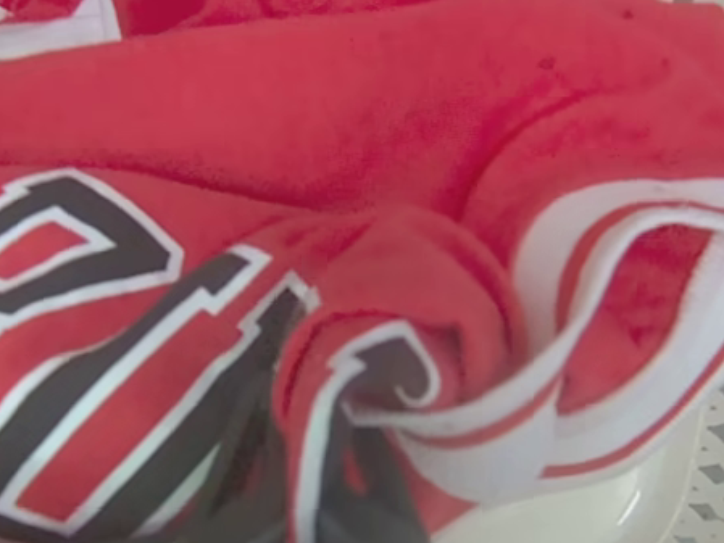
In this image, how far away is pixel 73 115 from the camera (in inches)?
6.01

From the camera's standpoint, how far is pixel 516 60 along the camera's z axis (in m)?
0.15

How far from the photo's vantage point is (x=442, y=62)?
15.2 cm

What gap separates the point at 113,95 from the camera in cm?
15.3

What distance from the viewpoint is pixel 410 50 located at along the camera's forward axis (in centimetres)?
15.2
